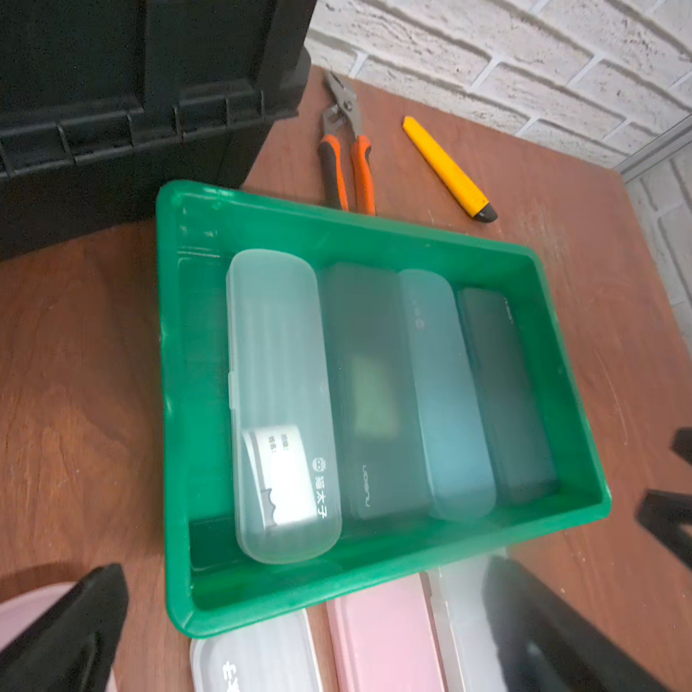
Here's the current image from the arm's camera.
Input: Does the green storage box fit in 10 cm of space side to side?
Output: No.
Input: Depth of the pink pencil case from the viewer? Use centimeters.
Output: It's 27.6 cm away.
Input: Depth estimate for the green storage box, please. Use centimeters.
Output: 21.2 cm.
